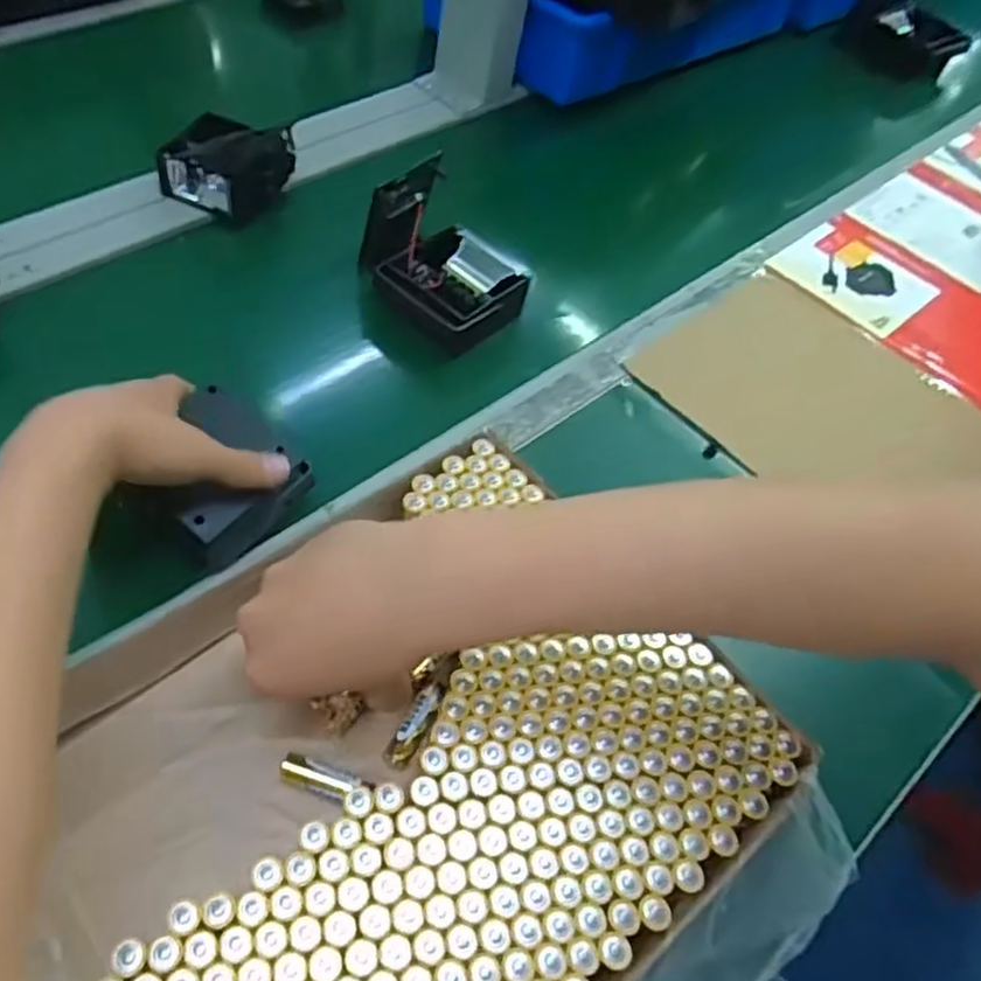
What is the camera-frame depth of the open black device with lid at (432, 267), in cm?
60.9
